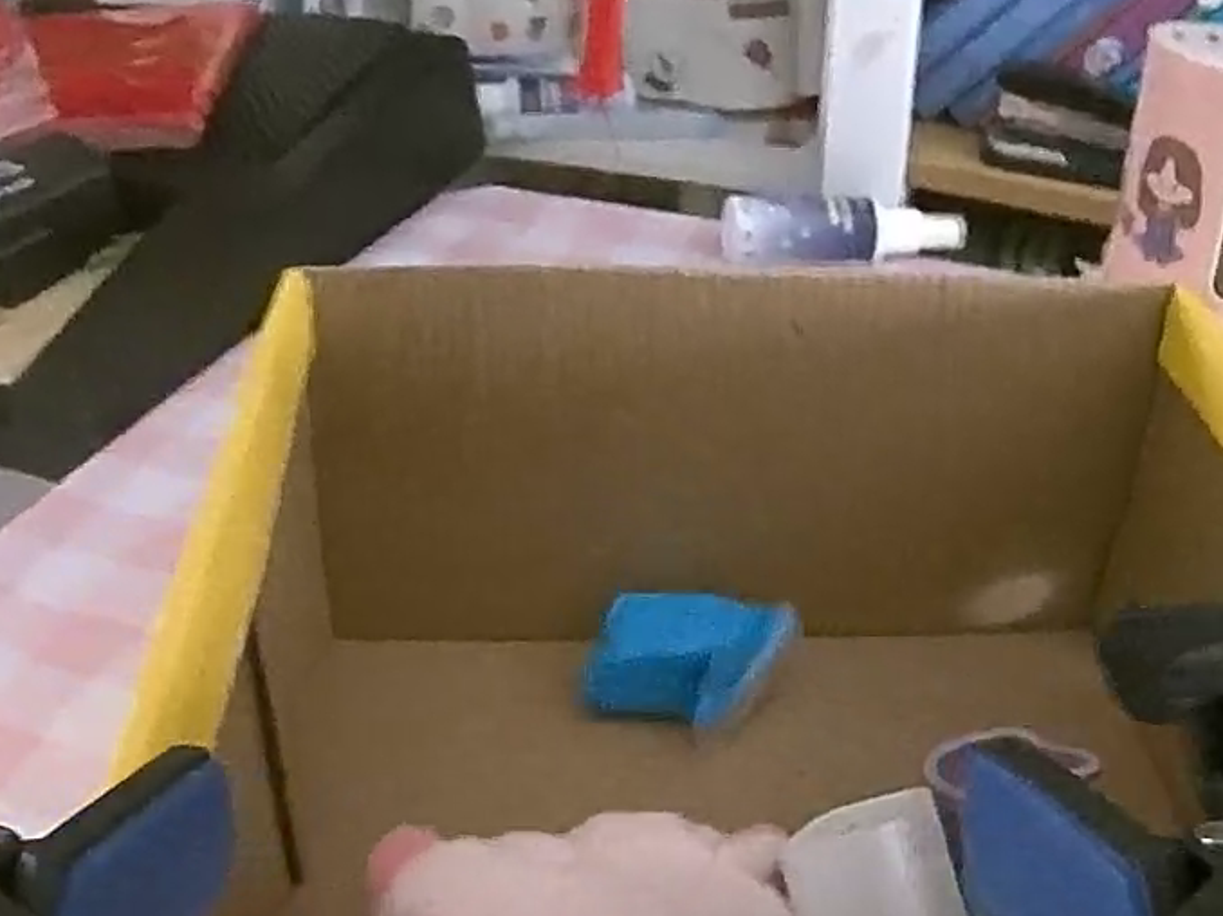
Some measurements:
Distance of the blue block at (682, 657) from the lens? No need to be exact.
35 centimeters

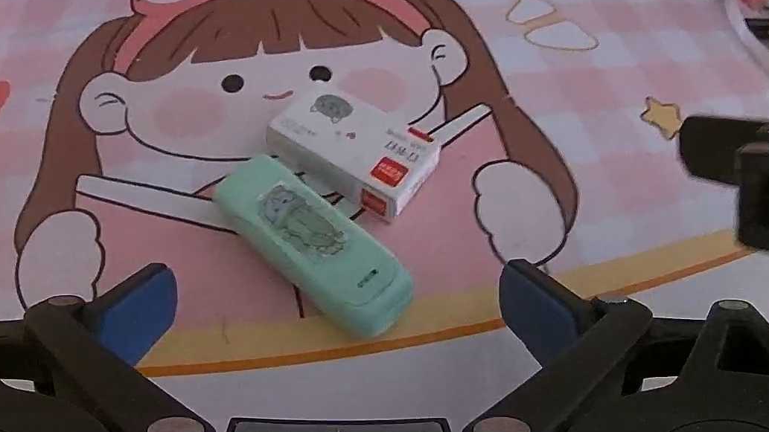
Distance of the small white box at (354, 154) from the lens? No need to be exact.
19 centimeters

